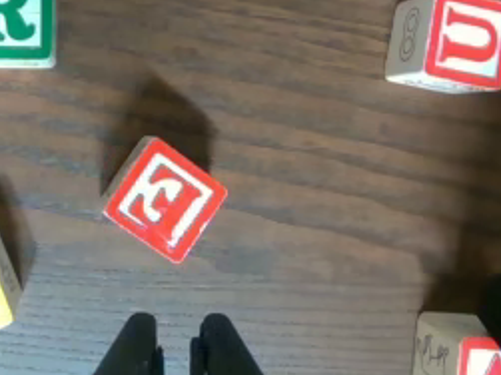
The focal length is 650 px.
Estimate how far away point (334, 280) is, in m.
0.24
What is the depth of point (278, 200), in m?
0.24
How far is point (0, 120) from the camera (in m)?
0.23
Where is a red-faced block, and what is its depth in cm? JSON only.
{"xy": [164, 198], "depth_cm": 20.4}
